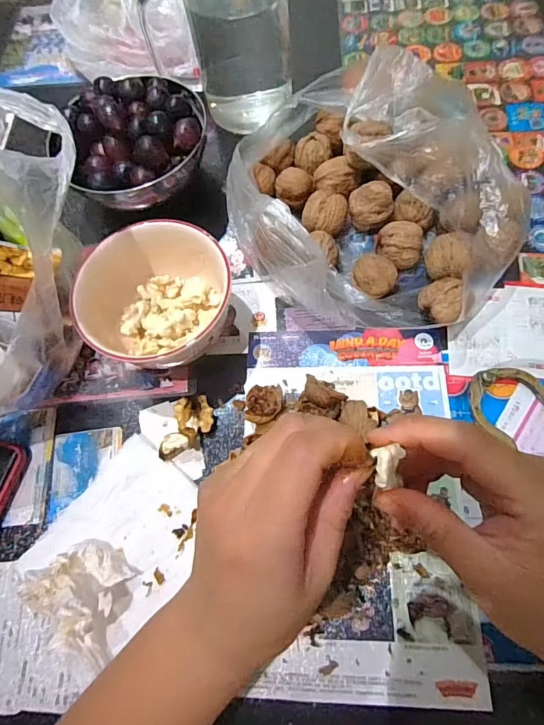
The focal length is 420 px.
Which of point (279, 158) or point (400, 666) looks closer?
point (400, 666)

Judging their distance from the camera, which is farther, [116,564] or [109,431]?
[109,431]

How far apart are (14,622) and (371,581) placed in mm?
242

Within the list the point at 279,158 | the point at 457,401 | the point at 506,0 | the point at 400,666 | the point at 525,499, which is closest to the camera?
the point at 525,499

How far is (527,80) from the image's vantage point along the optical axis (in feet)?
1.422

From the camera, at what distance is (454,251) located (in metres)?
0.325

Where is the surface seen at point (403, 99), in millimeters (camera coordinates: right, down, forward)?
(115, -229, 367)

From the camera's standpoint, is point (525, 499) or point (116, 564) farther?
point (116, 564)

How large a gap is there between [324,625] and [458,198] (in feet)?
1.037

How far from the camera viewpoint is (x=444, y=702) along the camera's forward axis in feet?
0.824

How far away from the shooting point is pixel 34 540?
302 mm

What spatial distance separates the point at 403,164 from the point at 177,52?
278 millimetres

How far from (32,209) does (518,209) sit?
13.49 inches

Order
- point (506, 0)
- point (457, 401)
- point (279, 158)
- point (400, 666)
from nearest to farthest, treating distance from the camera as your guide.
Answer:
point (400, 666) < point (457, 401) < point (279, 158) < point (506, 0)

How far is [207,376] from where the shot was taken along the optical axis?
13.42 inches

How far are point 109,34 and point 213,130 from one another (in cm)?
12.7

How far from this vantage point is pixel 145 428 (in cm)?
32.6

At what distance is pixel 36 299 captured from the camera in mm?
264

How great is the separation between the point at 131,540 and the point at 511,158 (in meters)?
0.467

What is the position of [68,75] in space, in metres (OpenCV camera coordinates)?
(-0.236, -0.332, 0.488)

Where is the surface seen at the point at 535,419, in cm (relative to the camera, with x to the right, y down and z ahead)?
(19.4, 4.2, 30.9)

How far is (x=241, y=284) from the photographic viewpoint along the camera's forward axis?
37.3 centimetres

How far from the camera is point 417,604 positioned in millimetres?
270
